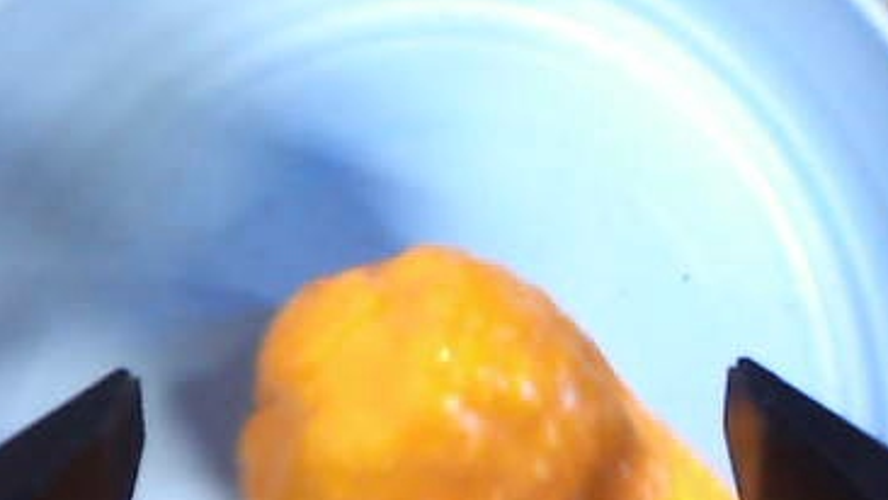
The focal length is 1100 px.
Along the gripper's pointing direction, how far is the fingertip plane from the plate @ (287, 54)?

Approx. 0.072 m

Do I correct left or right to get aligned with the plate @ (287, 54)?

Left

